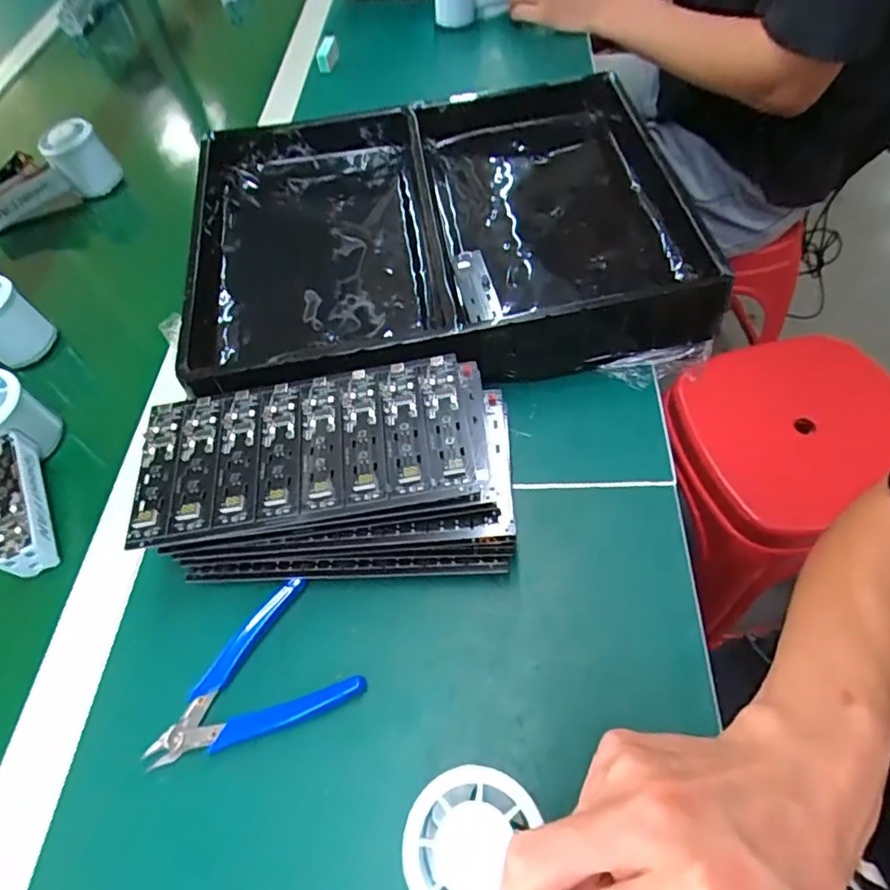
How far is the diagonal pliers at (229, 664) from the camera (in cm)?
33.2
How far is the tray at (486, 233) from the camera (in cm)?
47.1
